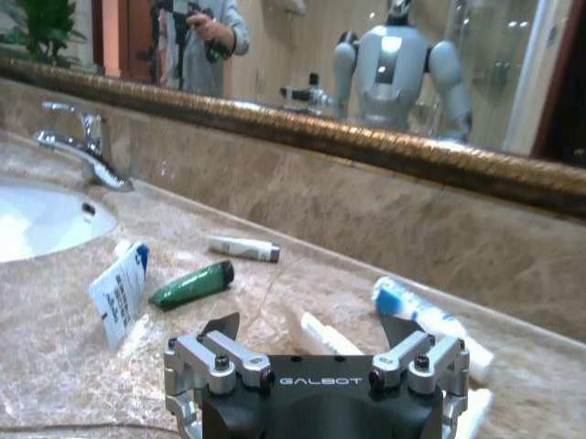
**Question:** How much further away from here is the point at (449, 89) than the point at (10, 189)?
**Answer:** approximately 0.524 metres

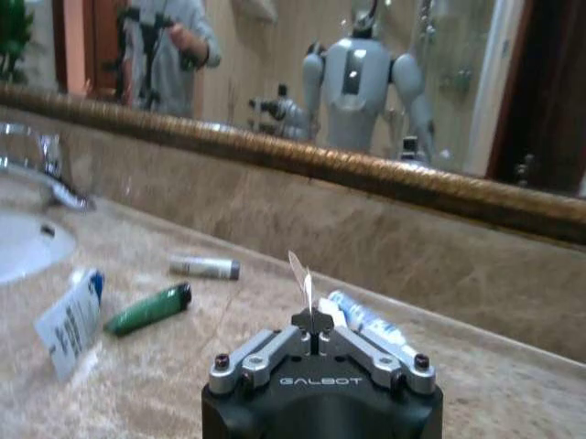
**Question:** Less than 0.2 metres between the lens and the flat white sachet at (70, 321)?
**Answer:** nope

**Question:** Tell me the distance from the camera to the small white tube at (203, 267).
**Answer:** approximately 0.487 metres

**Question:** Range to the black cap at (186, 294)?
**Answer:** approximately 0.398 metres

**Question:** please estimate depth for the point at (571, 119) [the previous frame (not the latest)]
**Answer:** approximately 1.213 metres

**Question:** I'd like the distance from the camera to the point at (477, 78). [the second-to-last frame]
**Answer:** approximately 1.990 metres

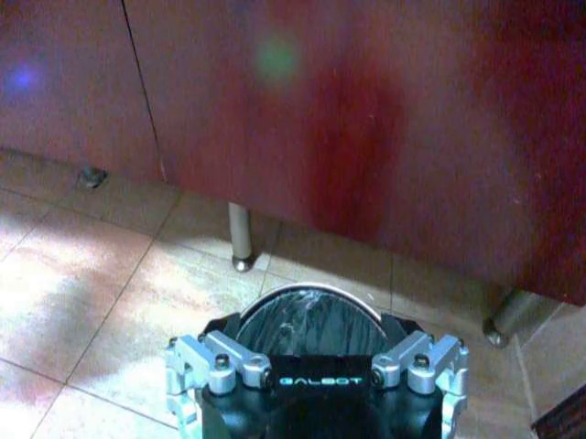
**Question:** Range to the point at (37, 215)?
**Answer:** approximately 0.791 metres

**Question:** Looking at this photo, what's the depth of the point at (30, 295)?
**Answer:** approximately 0.670 metres

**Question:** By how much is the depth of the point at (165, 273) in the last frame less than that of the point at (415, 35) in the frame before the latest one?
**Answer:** 1.412 metres

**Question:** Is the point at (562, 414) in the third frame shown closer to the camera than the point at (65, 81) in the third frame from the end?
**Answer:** yep

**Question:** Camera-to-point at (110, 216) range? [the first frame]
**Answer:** approximately 0.579 metres

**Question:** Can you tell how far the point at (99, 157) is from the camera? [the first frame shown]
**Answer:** approximately 0.644 metres

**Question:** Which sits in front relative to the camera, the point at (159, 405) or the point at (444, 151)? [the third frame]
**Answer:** the point at (444, 151)

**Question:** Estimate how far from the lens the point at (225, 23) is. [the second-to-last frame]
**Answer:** approximately 2.179 metres

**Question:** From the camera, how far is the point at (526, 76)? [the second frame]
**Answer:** approximately 1.283 metres

